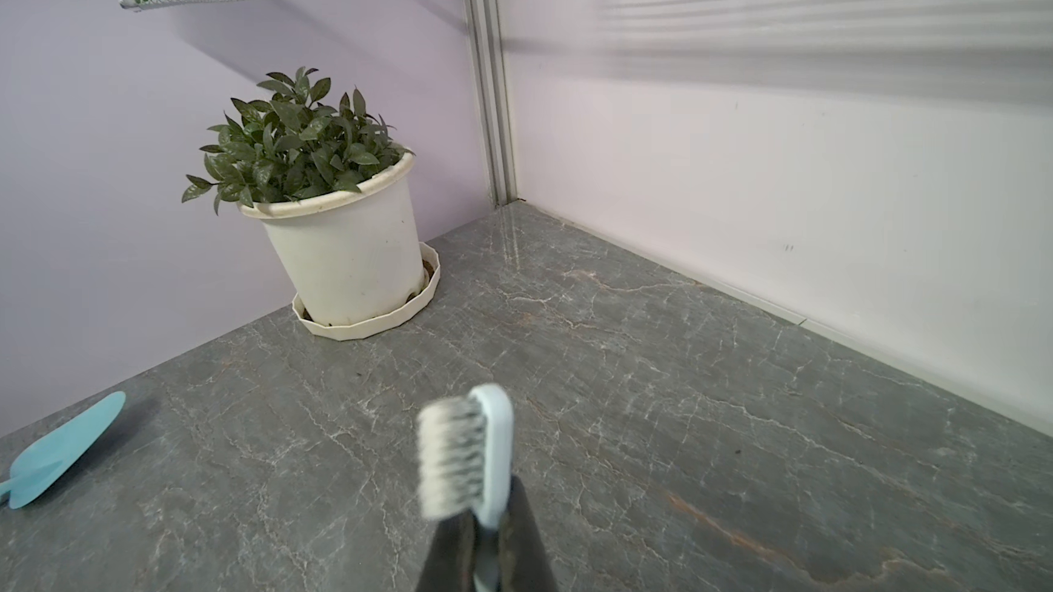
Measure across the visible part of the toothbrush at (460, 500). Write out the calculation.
Physical size ≈ 1.7 cm
Edges: (420, 500), (507, 500)
Size in pixels = 507 − 420 = 87 px
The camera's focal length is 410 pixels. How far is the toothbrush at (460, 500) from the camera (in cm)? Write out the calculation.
Depth = focal length × physical size ÷ size in pixels = 410 × 1.7 ÷ 87 = 8.0 cm
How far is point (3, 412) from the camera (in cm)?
40.5
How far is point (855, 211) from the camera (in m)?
0.293
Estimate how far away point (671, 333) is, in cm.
34.9
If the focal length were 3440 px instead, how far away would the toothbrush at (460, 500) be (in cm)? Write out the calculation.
Depth = focal length × physical size ÷ size in pixels = 3440 × 1.7 ÷ 87 = 67.2 cm
